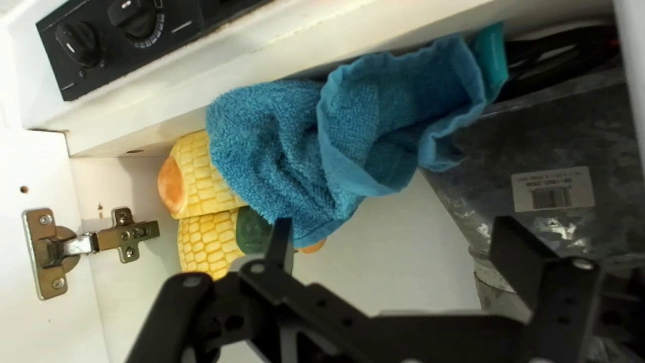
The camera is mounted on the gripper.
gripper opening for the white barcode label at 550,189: 3.0 centimeters
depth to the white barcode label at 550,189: 27.7 centimeters
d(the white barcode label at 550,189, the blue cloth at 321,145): 19.1 centimeters
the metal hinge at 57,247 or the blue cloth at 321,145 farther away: the metal hinge
